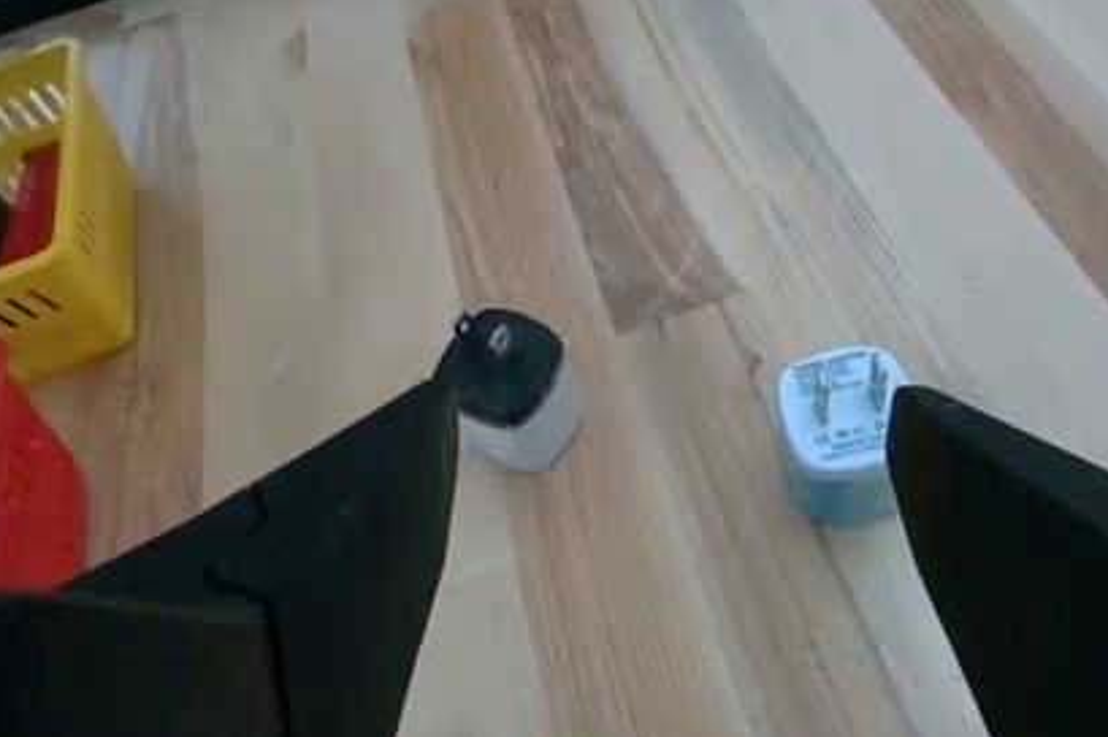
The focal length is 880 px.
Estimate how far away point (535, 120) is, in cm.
32.9
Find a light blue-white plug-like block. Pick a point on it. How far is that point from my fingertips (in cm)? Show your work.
Where the fingertips would meet: at (682, 422), depth ≈ 10.9 cm
Light blue-white plug-like block: at (835, 429), depth ≈ 19.8 cm
Ahead = object depth − fingertip depth = 19.8 − 10.9 = 8.9 cm
Right of the fingertips ≈ 4.3 cm
Down from the fingertips ≈ 1.7 cm
Distance = √(ahead² + right² + down²) = √(8.9² + 4.3² + 1.7²) = 10.0 cm
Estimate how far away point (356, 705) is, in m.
0.07
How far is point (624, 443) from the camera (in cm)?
24.4
